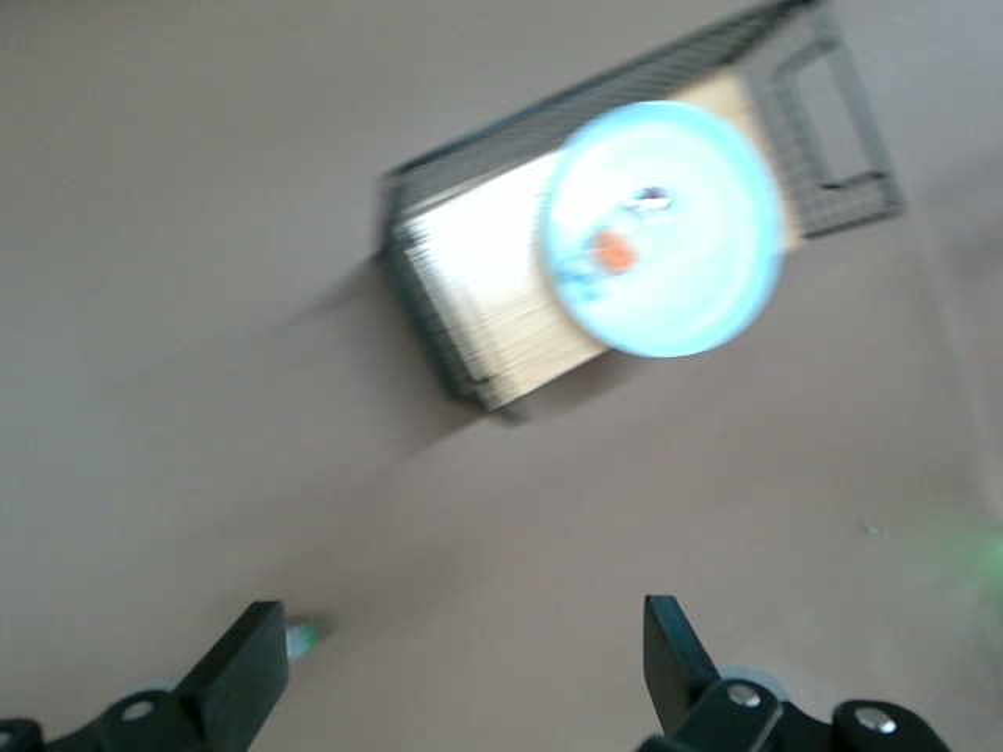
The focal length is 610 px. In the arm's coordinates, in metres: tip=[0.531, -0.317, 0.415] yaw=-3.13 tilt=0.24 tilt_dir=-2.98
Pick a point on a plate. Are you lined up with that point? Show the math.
Plate: pixel (690, 265)
Spot straight below the gripper: (391, 428)
Error right in the image ≈ 0.215 m
Error up in the image ≈ 0.132 m
Image right, in the arm's axes = (cos(yaw), sin(yaw)) = (cos(-3.13), sin(-3.13)) = (-1.000, -0.012)
Image up, in the arm's axes = (-sin(yaw), cos(yaw)) = (0.012, -1.000)
Move = error right × image right + error up × image up = 0.215 × (-1.000, -0.012) + 0.132 × (0.012, -1.000) = (-0.213, -0.135) m
Goal = tip + move = (0.531, -0.317) + (-0.213, -0.135) = (0.318, -0.452) m
Distance to move = √((-0.213)² + (-0.135)²) = 0.252 m
Lined up (within 0.02 m)? 0.252 ≥ 0.02, so no
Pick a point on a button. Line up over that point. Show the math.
Button: pixel (615, 251)
Spot straight below the gripper: (391, 428)
Error right in the image ≈ 0.152 m
Error up in the image ≈ 0.140 m
Image right, in the arm's axes = (cos(yaw), sin(yaw)) = (cos(-3.13), sin(-3.13)) = (-1.000, -0.012)
Image up, in the arm's axes = (-sin(yaw), cos(yaw)) = (0.012, -1.000)
Move = error right × image right + error up × image up = 0.152 × (-1.000, -0.012) + 0.140 × (0.012, -1.000) = (-0.150, -0.142) m
Goal = tip + move = (0.531, -0.317) + (-0.150, -0.142) = (0.381, -0.459) m
Distance to move = √((-0.150)² + (-0.142)²) = 0.207 m
Lined up before moving (within 0.02 m)? 0.207 ≥ 0.02, so no
